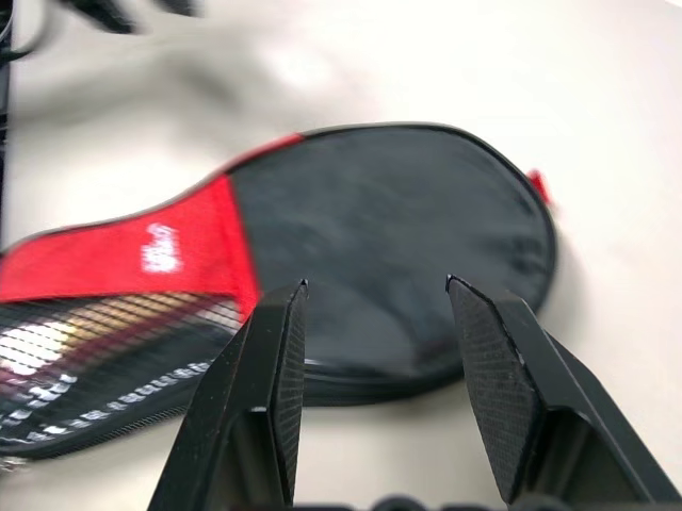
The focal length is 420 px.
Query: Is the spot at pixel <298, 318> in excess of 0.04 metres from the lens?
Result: yes
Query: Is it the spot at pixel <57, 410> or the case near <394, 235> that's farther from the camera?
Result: case near <394, 235>
